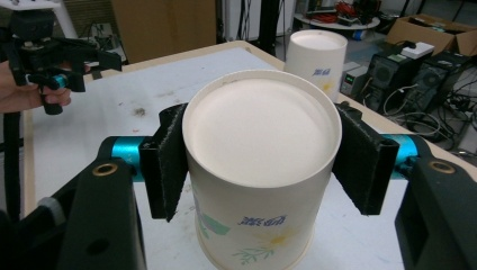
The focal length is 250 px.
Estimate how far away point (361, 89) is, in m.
1.716
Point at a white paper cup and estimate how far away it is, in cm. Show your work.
Location: (316, 46)
Edges: (287, 58), (342, 68)
Size in the image = √((342 - 287)² + (68 - 58)²) = 56 px
True size ≈ 5.3 cm
Depth = focal length × true size / size in the image = 250 × 5.3 / 56 = 23.7 cm
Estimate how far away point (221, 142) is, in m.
0.085
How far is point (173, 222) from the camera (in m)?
0.289
